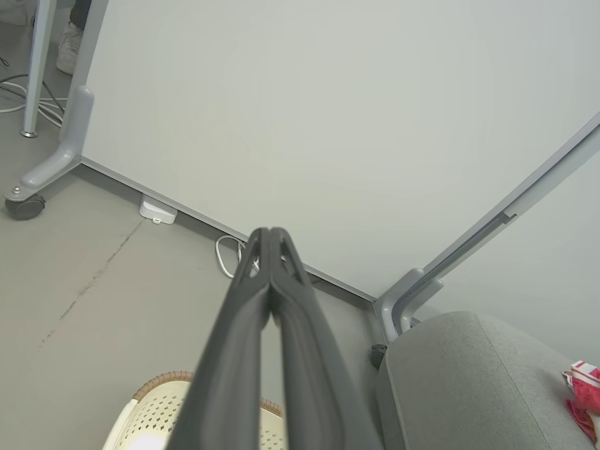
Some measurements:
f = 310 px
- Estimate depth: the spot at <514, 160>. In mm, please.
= 718
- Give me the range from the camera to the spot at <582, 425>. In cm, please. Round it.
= 46
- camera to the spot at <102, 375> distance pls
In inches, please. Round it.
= 19
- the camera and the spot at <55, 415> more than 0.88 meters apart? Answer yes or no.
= no
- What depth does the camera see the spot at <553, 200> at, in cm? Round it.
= 77
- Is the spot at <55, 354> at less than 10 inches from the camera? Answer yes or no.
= no
